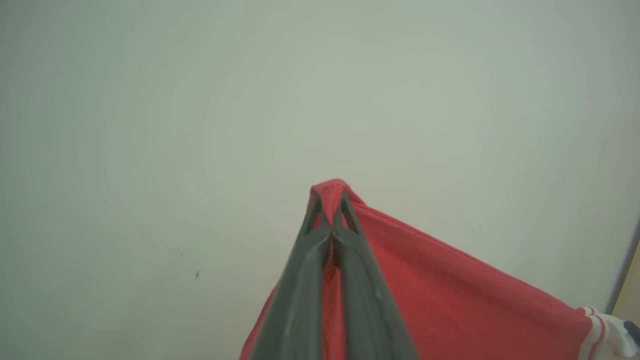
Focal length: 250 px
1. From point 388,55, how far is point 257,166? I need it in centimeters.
33.6 centimeters
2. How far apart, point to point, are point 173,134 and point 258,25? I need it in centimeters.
25.5 centimeters
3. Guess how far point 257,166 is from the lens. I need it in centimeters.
44.9 centimeters
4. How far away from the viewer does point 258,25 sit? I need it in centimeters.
44.2 centimeters
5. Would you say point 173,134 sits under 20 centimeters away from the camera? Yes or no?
no
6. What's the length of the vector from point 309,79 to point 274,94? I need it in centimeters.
7.1 centimeters
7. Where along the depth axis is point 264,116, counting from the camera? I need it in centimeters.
44.4 centimeters
